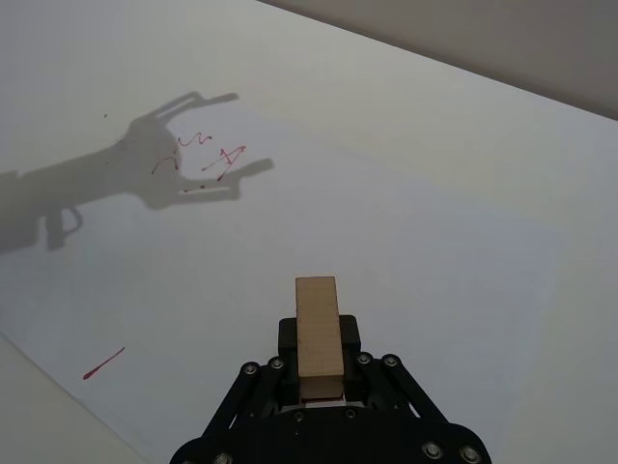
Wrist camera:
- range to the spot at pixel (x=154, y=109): 27.1 cm
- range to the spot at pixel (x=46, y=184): 24.8 cm
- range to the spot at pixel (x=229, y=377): 17.7 cm
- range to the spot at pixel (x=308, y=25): 31.7 cm
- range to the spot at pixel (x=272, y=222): 21.8 cm
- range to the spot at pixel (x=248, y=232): 21.6 cm
